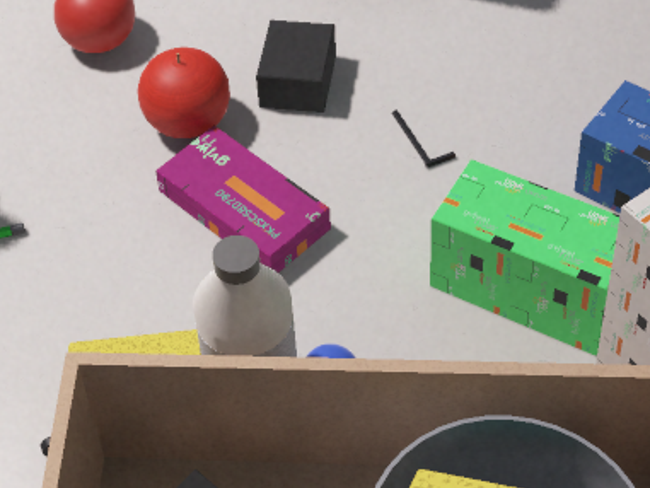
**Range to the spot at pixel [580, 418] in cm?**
103.0cm

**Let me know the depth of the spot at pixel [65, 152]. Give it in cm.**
128.4cm

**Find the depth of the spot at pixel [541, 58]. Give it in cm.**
132.8cm

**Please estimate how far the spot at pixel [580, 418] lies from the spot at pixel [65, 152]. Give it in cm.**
49.3cm

